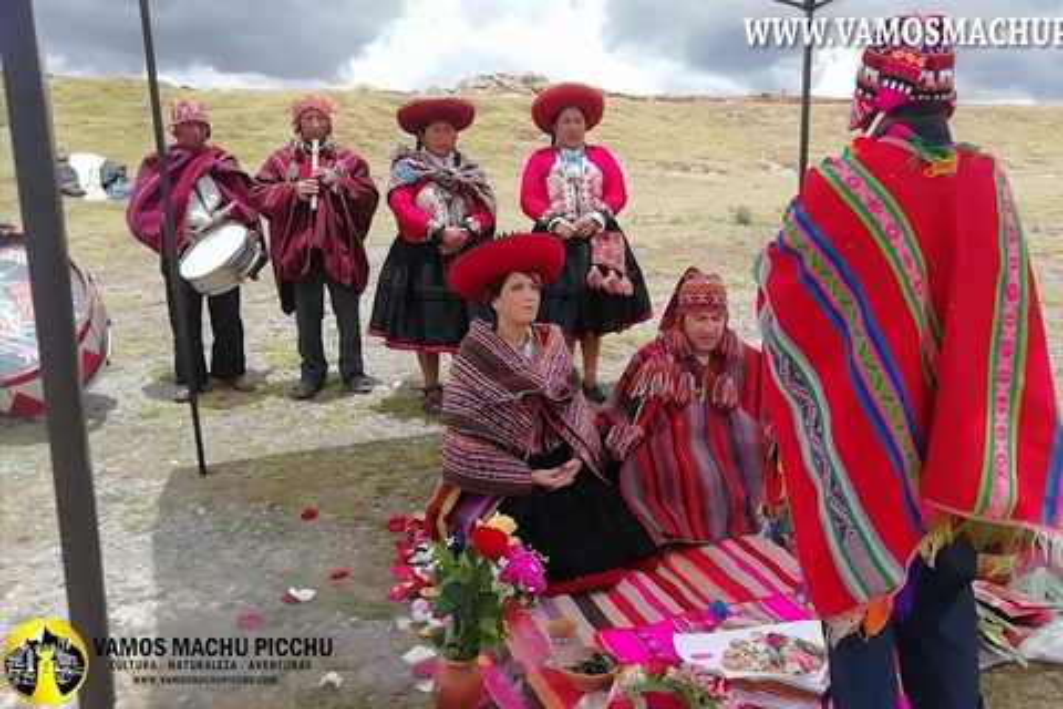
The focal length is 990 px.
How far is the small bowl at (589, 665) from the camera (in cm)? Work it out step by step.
Endpoints: (555, 666), (617, 666)
True span ≈ 18.4 cm
Apparent span = 617 - 555 = 62 px
Distance from the camera = focal length * true span / apparent span = 990 * 18.4 / 62 = 293.8 cm
